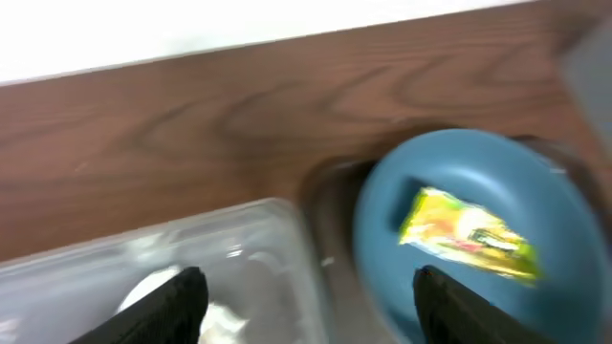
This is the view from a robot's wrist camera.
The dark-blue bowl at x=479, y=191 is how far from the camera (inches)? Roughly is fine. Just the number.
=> 12
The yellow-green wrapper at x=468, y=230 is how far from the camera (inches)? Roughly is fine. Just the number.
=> 11
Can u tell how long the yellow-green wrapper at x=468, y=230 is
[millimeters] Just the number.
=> 121
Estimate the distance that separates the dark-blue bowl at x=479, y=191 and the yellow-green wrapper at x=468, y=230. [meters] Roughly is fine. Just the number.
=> 0.05
